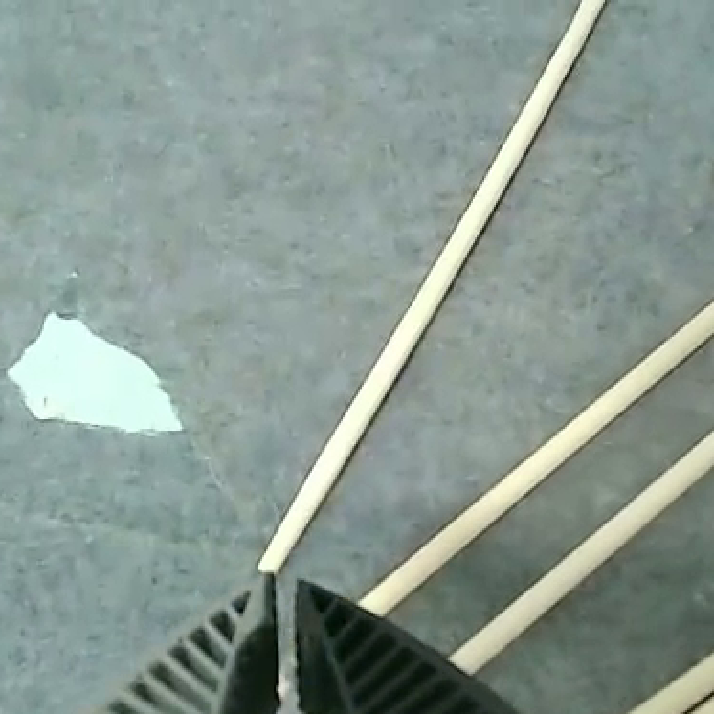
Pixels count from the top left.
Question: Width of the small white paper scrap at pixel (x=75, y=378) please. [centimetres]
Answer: 1.8 cm

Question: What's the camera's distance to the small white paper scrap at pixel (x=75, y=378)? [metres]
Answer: 0.188 m

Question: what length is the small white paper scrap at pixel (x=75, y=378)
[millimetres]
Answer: 35 mm

